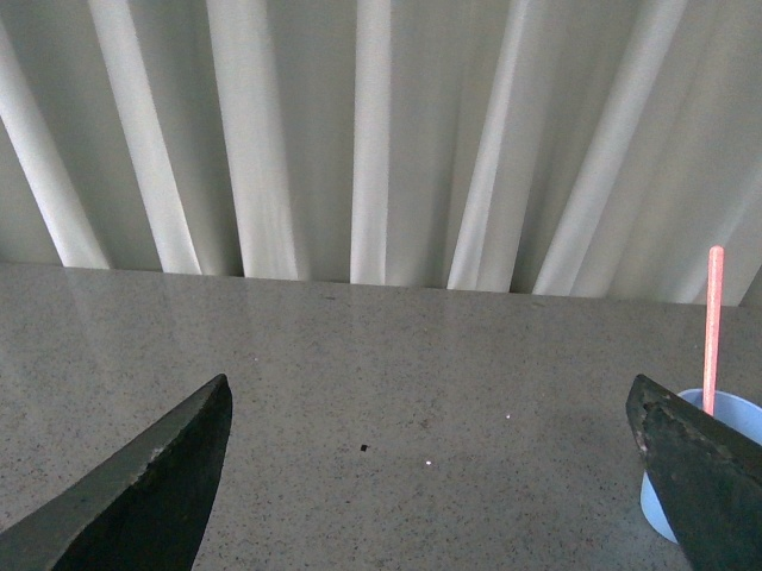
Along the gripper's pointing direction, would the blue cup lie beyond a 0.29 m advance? no
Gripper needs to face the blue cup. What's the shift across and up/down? right: 0.252 m, down: 0.177 m
